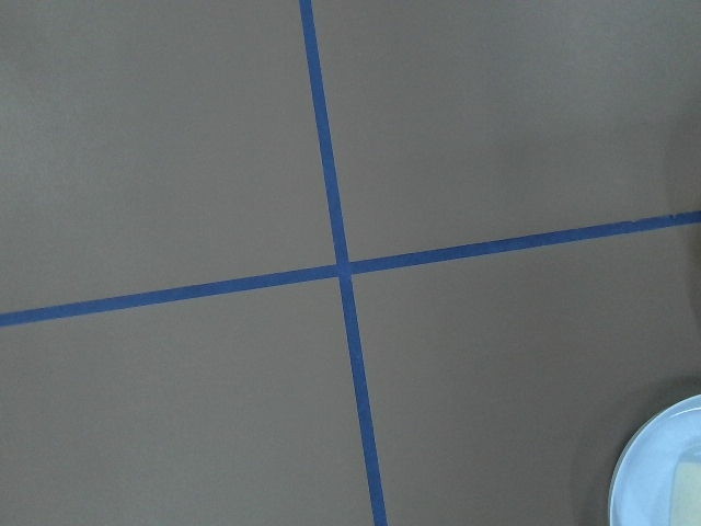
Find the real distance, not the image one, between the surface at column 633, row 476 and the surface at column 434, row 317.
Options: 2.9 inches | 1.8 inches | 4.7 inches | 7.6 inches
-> 7.6 inches
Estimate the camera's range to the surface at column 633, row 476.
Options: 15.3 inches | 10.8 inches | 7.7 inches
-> 15.3 inches
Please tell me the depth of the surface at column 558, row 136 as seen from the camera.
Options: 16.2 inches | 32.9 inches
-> 16.2 inches
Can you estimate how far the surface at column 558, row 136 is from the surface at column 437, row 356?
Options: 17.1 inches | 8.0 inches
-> 8.0 inches
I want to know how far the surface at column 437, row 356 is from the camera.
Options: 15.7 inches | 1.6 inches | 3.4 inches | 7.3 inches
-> 15.7 inches
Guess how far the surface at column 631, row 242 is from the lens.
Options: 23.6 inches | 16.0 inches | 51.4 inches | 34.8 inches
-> 16.0 inches
